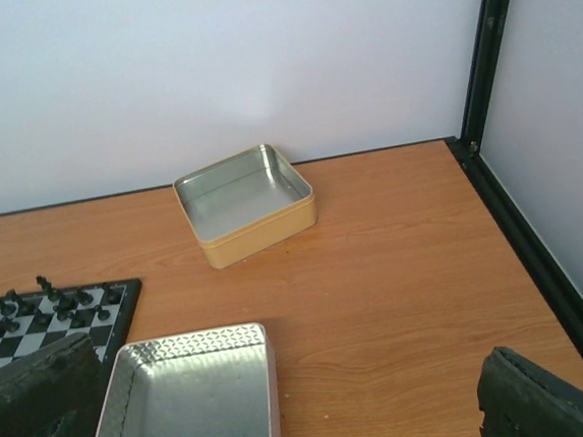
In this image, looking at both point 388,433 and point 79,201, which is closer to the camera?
point 388,433

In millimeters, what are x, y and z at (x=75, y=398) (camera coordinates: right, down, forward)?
(-47, 39, 85)

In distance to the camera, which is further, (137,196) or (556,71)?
(137,196)

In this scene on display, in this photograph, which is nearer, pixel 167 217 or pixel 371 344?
pixel 371 344

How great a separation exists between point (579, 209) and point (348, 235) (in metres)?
0.29

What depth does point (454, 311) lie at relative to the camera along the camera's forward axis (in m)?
0.47

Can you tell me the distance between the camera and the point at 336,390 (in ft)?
1.38

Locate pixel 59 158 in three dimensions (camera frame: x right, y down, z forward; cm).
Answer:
(-43.1, -11.3, 73.1)

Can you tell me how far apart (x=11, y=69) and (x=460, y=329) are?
0.75 meters

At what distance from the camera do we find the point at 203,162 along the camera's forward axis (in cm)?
75.9

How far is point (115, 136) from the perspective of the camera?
2.327 feet

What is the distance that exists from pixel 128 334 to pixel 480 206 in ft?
1.72

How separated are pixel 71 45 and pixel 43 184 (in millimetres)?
302

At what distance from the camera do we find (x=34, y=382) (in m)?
0.07

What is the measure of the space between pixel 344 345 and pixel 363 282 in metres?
0.09

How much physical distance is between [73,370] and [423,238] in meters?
0.53

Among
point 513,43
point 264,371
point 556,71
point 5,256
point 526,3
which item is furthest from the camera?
point 5,256

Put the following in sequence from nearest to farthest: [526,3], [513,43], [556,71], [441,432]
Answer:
[441,432] < [556,71] < [526,3] < [513,43]

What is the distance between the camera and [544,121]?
524mm

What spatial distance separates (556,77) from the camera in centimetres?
49.0

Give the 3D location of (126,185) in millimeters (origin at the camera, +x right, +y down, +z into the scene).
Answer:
(-327, -65, 785)

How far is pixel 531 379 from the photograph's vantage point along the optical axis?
7.5 cm

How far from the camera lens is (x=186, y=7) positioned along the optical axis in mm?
575
